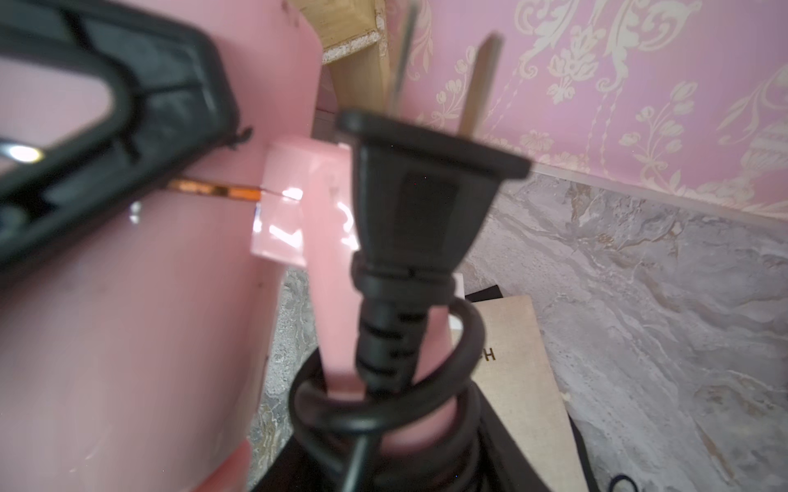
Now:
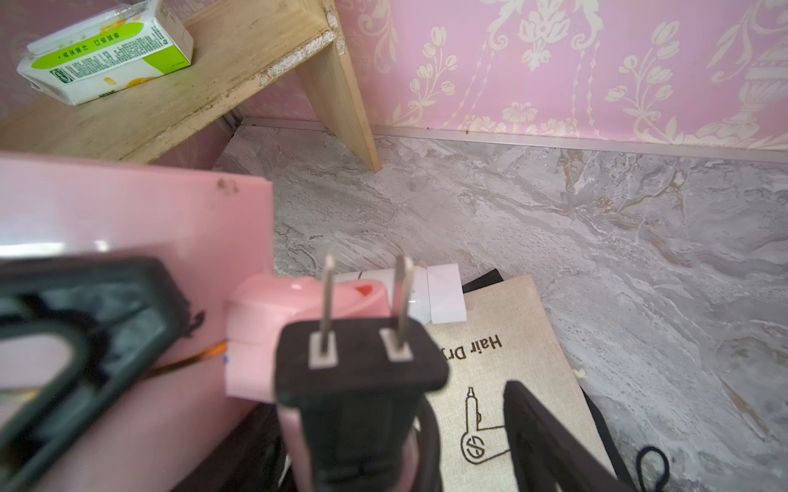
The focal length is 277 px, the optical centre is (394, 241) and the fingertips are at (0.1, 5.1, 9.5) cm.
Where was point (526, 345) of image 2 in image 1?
[519, 362]
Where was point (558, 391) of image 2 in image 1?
[545, 410]
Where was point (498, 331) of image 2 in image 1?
[493, 345]
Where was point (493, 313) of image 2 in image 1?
[490, 326]
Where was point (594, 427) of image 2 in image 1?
[575, 449]
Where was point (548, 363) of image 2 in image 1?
[538, 382]
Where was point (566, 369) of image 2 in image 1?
[554, 390]
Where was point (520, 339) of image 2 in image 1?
[514, 355]
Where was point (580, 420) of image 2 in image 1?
[562, 441]
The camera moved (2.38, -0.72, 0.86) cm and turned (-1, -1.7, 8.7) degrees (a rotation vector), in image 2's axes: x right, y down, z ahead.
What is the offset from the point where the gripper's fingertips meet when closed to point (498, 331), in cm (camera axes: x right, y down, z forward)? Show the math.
In image 1: (493, 345)
Lens distortion: small
Without the rotation = (493, 345) rotated by (1, 1.7, -8.7) degrees = (516, 324)
Shift in x = 516 - 498 = 18 px
Pixels from centre = 516 - 394 = 122 px
Depth = (focal length · move right - pixels from centre · move ahead) / shift = (277 · 2.38 - 122 · 0.86) / 18 = (659.26 - 104.92) / 18 = 554.34 / 18 = 30.8 cm
Right of the camera ≈ 11.7 cm
Down from the camera ≈ 9.4 cm
Offset = (right, down, depth) - fingertips = (11.7, 9.4, 30.8) - (0.1, 5.1, 9.5) = (11.6, 4.3, 21.3) cm
Would the fingertips close on that exact spot? no
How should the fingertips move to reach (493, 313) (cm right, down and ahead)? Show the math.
In image 1: (490, 326)
Lens distortion: small
Without the rotation = (490, 326) rotated by (1, 1.7, -8.7) degrees = (510, 306)
Shift in x = 510 - 493 = 17 px
Pixels from centre = 510 - 394 = 116 px
Depth = (focal length · move right - pixels from centre · move ahead) / shift = (277 · 2.38 - 116 · 0.86) / 17 = (659.26 - 99.76) / 17 = 559.5 / 17 = 32.9 cm
Right of the camera ≈ 11.8 cm
Down from the camera ≈ 7.9 cm
Offset = (right, down, depth) - fingertips = (11.8, 7.9, 32.9) - (0.1, 5.1, 9.5) = (11.7, 2.8, 23.4) cm
Would the fingertips close on that exact spot? no
